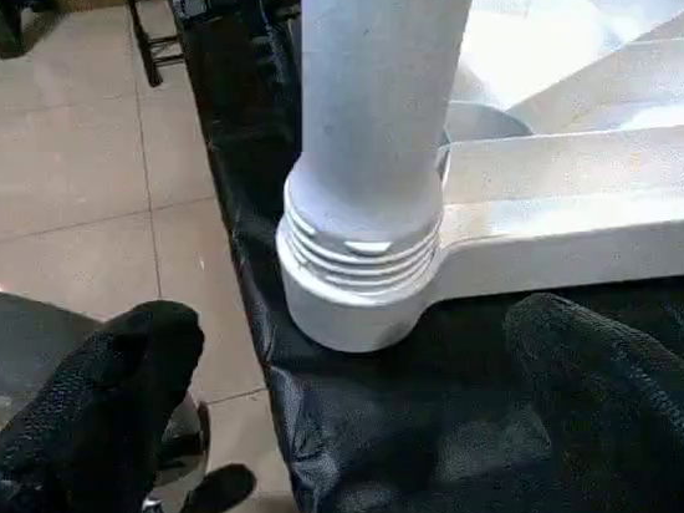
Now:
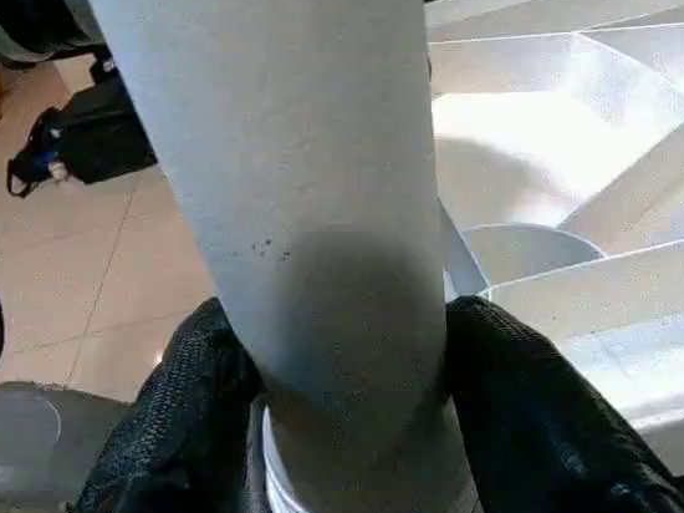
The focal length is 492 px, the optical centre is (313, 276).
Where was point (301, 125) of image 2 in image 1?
out of view
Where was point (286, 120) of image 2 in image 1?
out of view
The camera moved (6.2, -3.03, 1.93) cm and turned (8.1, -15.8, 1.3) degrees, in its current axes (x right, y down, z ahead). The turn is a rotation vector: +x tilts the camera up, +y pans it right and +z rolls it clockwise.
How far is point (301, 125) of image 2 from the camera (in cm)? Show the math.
Same point in image 1: out of view, so can't triangulate
Estimated depth ≈ 6.0 cm
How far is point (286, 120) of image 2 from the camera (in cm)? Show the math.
Same point in image 1: out of view, so can't triangulate
Estimated depth ≈ 6.0 cm
